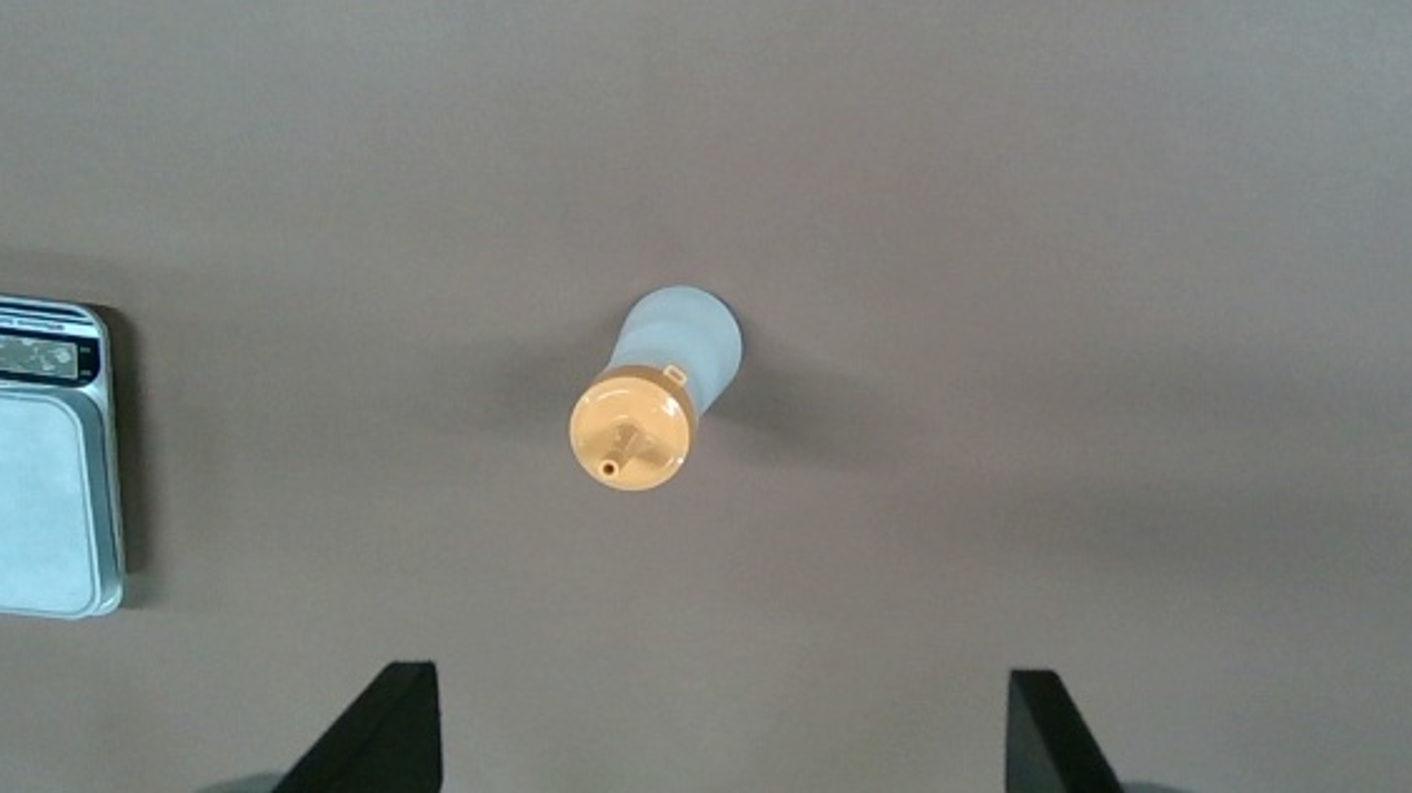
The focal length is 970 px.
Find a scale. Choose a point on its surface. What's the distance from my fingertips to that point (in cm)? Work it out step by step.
Where the fingertips would meet: at (731, 689), depth: about 16.4 cm
Scale: at (56, 564), depth: about 58.5 cm
Forward = object depth - fingertip depth = 58.5 - 16.4 = 42.1 cm
Right of the fingertips: about -44.0 cm
Down from the fingertips: about 7.9 cm
Total distance = sqrt(forward^2 + right^2 + down^2) = sqrt(42.1^2 + (-44.0)^2 + 7.9^2) = 61.4 cm
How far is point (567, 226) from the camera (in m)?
0.558
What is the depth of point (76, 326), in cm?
56.5
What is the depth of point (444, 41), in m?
0.536
